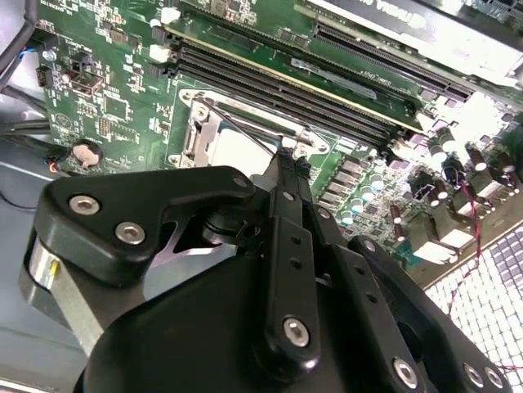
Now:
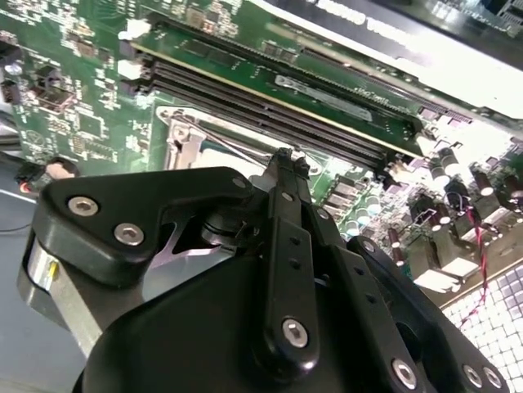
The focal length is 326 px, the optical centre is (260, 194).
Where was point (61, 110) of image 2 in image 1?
[92, 92]
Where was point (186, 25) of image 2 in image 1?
[210, 14]
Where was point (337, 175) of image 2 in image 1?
[343, 154]
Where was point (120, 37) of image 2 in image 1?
[152, 24]
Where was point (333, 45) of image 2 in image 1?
[347, 22]
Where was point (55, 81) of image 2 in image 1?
[87, 66]
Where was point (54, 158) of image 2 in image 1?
[80, 140]
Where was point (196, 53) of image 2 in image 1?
[221, 37]
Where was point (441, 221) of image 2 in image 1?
[439, 196]
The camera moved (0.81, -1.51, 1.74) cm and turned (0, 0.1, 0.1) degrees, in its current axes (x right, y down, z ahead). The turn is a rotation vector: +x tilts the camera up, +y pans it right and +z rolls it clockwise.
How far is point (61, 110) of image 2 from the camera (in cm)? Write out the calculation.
Same point in image 1: (92, 92)
Lens distortion: small
Without the rotation = (92, 92) rotated by (0, -0.1, -0.1) degrees = (91, 92)
Parallax in x = 91 − 61 = 30 px
Pixels from centre = 91 − 260 = -169 px
Depth = (focal length × move right − pixels from centre × move ahead) ÷ parallax = (326 × 0.81 − (-169) × 1.74) ÷ 30 = (264.06 − (-294.06)) ÷ 30 = 558.12 ÷ 30 = 18.6 cm
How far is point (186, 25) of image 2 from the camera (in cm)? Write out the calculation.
Same point in image 1: (210, 14)
Lens distortion: small
Without the rotation = (210, 14) rotated by (0, -0.1, -0.1) degrees = (209, 14)
Parallax in x = 209 − 186 = 23 px
Pixels from centre = 209 − 260 = -51 px
Depth = (focal length × move right − pixels from centre × move ahead) ÷ parallax = (326 × 0.81 − (-51) × 1.74) ÷ 23 = (264.06 − (-88.74)) ÷ 23 = 352.8 ÷ 23 = 15.3 cm
